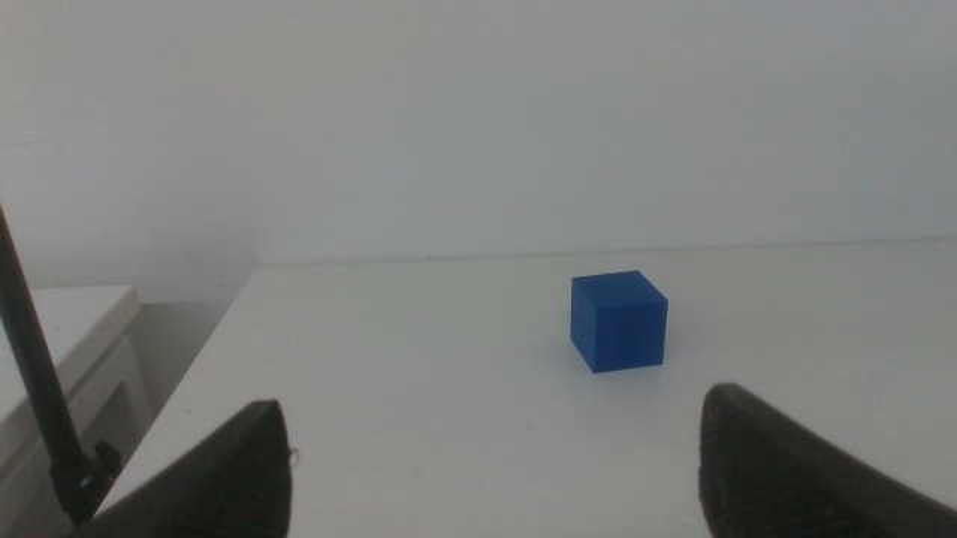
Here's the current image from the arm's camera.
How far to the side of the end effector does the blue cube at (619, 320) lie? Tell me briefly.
Maybe 9.0 centimeters right.
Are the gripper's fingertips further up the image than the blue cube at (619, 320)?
Nope.
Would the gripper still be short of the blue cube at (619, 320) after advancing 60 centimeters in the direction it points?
nope
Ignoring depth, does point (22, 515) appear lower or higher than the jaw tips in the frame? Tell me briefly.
In the frame, point (22, 515) appears lower than the jaw tips.
